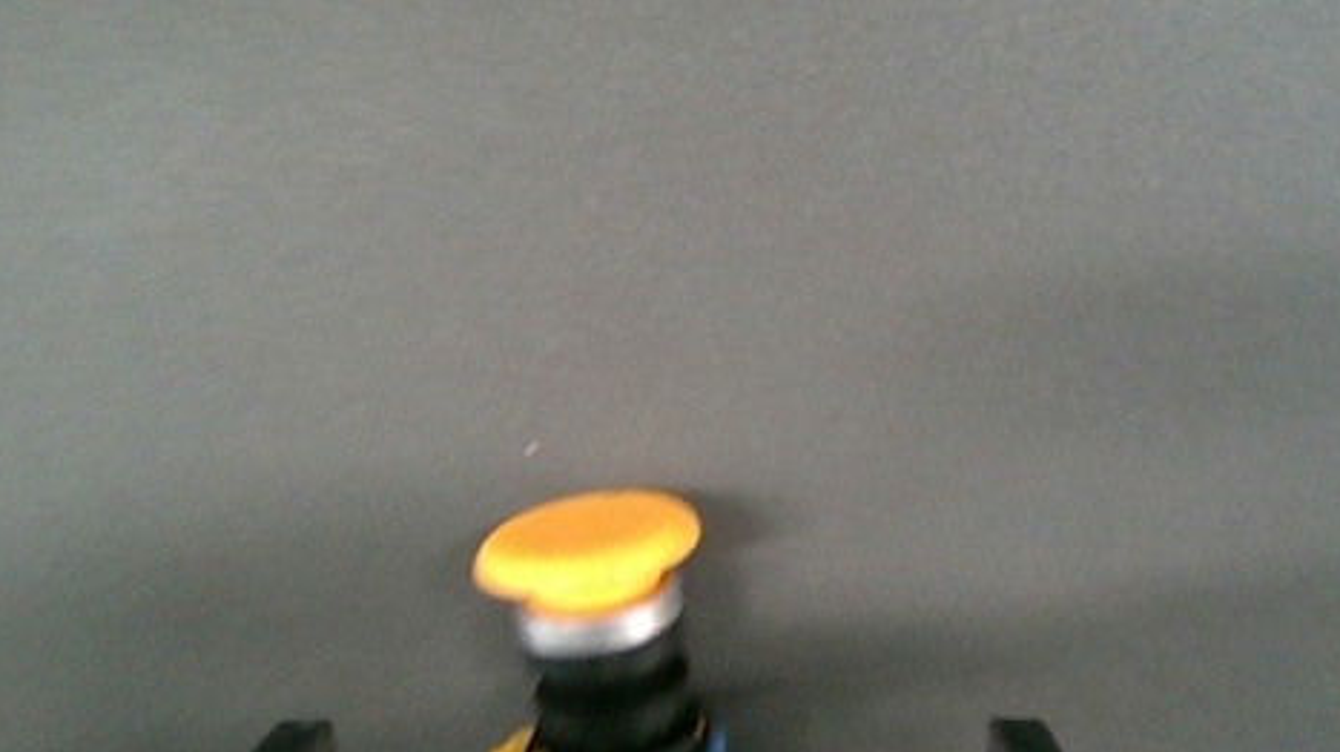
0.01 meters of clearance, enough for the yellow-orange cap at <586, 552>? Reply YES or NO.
NO
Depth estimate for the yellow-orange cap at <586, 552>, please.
around 186 millimeters
